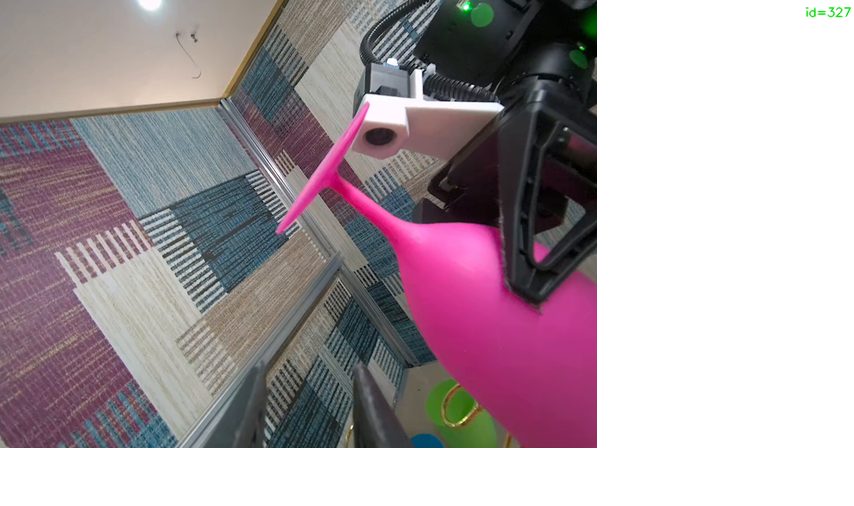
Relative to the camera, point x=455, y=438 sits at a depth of 41 cm.
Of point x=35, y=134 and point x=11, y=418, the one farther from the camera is point x=35, y=134.
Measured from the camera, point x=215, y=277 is 62 cm away.
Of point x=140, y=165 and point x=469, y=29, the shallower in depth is point x=469, y=29.
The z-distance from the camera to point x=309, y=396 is 65 cm.
